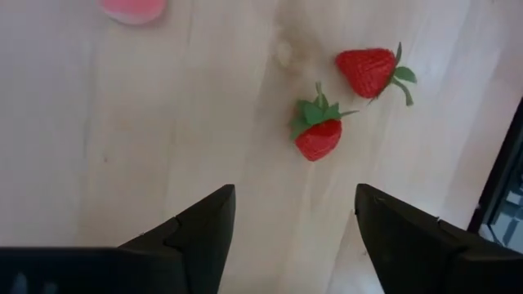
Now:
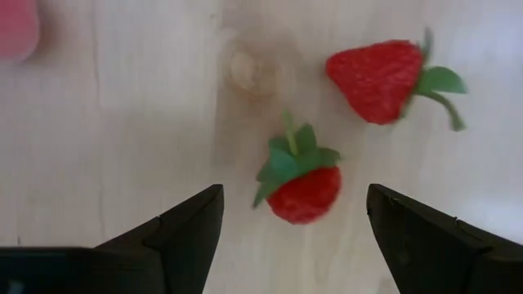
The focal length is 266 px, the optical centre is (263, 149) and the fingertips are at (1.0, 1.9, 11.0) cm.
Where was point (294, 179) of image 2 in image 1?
[316, 124]
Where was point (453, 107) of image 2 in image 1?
[408, 92]
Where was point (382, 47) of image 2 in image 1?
[373, 51]
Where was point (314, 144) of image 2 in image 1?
[328, 105]
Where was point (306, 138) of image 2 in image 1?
[325, 100]
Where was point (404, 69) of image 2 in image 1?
[385, 65]
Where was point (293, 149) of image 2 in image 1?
[321, 105]
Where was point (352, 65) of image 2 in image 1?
[355, 59]
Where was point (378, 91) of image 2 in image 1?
[370, 76]
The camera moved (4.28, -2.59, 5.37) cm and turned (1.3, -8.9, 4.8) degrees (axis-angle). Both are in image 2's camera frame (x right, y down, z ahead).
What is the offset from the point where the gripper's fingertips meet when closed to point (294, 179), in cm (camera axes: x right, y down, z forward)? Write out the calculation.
Same point in image 1: (316, 124)
Lens distortion: small
Corrected for the turn = (316, 124) rotated by (-1.3, 8.9, -4.8) degrees = (358, 123)
Disparity in x = 358 - 294 = 64 px
Pixels from centre = 358 - 263 = 95 px
Depth = (focal length * move right - pixels from centre * move ahead) / disparity = (266 * 4.28 - 95 * 5.37) / 64 = (1138.48 - 510.15) / 64 = 628.33 / 64 = 9.8 cm
Right of the camera = (x - centre x) * depth / focal length = (294 - 263) * 9.8 / 266 = 1.1 cm
Down from the camera = (y - centre y) * depth / focal length = (179 - 149) * 9.8 / 266 = 1.1 cm
From the fingertips = (right, down, depth) - fingertips = (1.1, 1.1, 9.8) - (1.0, 1.9, 11.0) = (0.1, -0.8, -1.2) cm
Is that point where the fingertips would close? maybe
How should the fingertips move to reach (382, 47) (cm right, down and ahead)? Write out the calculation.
Same point in image 1: (373, 51)
Lens distortion: small
Corrected for the turn = (373, 51) rotated by (-1.3, 8.9, -4.8) degrees = (415, 39)
Disparity in x = 415 - 382 = 33 px
Pixels from centre = 415 - 263 = 152 px
Depth = (focal length * move right - pixels from centre * move ahead) / disparity = (266 * 4.28 - 152 * 5.37) / 33 = (1138.48 - 816.24) / 33 = 322.24 / 33 = 9.8 cm
Right of the camera = (x - centre x) * depth / focal length = (382 - 263) * 9.8 / 266 = 4.4 cm
Down from the camera = (y - centre y) * depth / focal length = (47 - 149) * 9.8 / 266 = -3.8 cm
From the fingertips = (right, down, depth) - fingertips = (4.4, -3.8, 9.8) - (1.0, 1.9, 11.0) = (3.4, -5.7, -1.2) cm
Is that point where the fingertips would close? no
